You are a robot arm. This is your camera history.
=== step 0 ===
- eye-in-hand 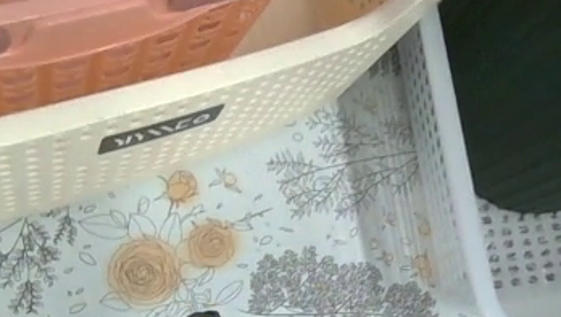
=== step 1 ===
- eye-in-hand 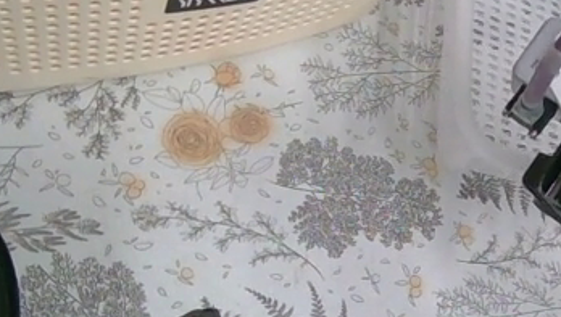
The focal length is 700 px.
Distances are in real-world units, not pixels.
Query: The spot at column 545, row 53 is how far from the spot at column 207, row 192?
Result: ~24.6 centimetres.
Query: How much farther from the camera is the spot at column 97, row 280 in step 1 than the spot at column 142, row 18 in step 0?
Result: 17.0 centimetres.
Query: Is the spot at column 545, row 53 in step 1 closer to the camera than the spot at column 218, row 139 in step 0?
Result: Yes.
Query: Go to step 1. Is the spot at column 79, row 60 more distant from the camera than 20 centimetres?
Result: Yes.
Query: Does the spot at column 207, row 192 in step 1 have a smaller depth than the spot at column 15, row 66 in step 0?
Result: No.
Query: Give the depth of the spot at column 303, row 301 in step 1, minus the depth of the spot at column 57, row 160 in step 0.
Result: 15.9 centimetres.
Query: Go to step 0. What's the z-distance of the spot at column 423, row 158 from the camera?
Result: ~48.6 centimetres.
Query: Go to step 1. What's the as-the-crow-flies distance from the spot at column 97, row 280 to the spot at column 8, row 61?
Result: ~13.5 centimetres.
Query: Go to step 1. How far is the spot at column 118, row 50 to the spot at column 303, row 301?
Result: ~19.7 centimetres.
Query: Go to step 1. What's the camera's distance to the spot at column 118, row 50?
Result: ~45.1 centimetres.
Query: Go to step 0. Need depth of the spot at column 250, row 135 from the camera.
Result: ~43.3 centimetres.
